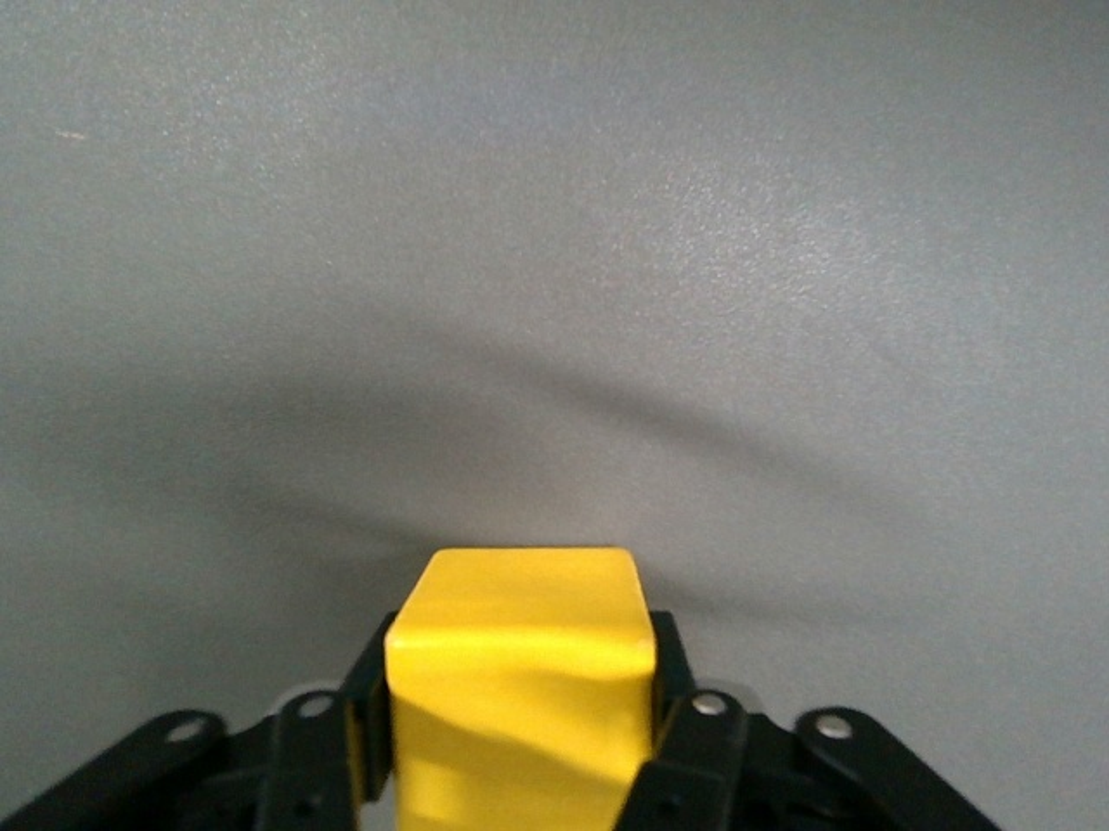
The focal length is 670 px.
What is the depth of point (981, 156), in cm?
16.5
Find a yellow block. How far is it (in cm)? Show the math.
Pixel: (522, 648)
Endpoints: (390, 689), (650, 689)
Apparent size = 650 - 390 = 260 px
True size ≈ 4.8 cm
Distance = focal length × true size / apparent size = 670 × 4.8 / 260 = 12.4 cm
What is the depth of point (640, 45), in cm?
15.8
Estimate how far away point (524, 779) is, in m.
0.12
